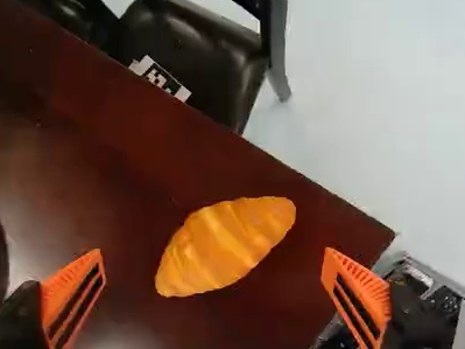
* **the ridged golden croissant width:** 0.063 m
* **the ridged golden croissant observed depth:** 0.218 m
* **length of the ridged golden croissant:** 0.120 m
